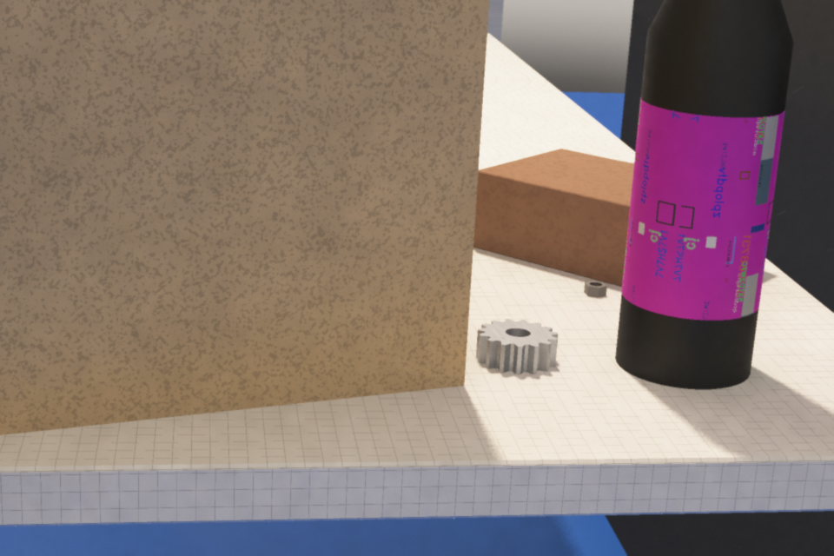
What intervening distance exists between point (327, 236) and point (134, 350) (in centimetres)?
10.9

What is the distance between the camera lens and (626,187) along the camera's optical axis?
0.980m

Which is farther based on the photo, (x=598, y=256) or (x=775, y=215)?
(x=775, y=215)

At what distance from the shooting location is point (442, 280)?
0.746m

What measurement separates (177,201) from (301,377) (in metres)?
0.115

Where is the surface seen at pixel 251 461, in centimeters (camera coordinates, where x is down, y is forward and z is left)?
(8.5, 66.8, 7.7)

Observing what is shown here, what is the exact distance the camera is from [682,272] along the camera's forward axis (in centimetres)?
76.5

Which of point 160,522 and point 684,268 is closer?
point 160,522

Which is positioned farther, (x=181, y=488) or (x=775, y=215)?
(x=775, y=215)

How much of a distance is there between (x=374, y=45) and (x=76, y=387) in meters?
0.218

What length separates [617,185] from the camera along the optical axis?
0.983m

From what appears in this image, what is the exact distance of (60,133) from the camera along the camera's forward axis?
64.9cm

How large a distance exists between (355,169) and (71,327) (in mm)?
156

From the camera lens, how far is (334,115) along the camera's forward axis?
696mm

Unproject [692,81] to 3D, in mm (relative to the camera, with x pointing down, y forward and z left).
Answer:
(-100, 736, -141)

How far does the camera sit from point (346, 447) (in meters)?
0.688

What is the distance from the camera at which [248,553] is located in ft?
6.667
